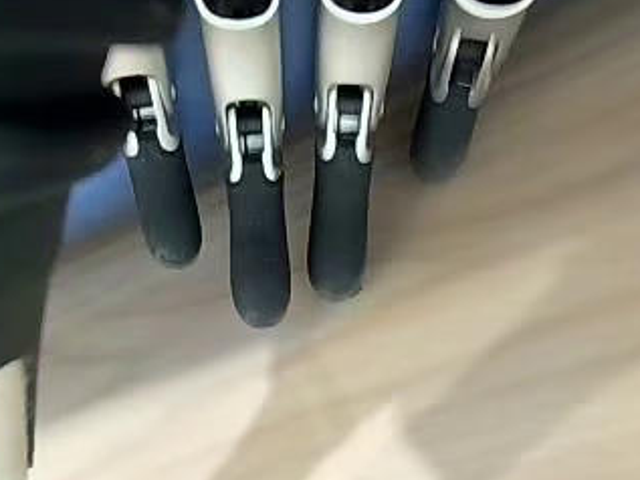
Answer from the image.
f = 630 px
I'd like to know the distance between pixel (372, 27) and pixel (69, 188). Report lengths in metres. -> Just about 0.080 metres.
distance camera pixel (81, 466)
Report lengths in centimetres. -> Pixel (81, 466) sits about 18.7 centimetres away.
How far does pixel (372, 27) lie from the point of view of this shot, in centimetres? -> The camera is 12.9 centimetres from pixel (372, 27).
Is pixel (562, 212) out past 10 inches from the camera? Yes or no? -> No.
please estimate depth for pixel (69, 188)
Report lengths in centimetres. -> Its depth is about 6.8 centimetres.
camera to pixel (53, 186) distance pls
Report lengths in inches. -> It's roughly 2.5 inches from the lens.
